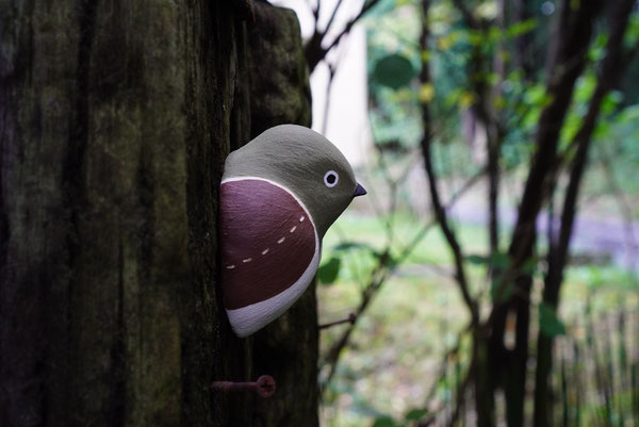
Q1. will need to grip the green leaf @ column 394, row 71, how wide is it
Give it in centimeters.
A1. 3.9 centimetres

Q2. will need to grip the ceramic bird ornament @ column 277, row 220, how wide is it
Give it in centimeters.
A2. 5.6 centimetres

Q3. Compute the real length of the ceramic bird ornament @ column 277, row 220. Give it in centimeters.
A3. 11.2 centimetres

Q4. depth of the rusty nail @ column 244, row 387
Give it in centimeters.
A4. 34.9 centimetres

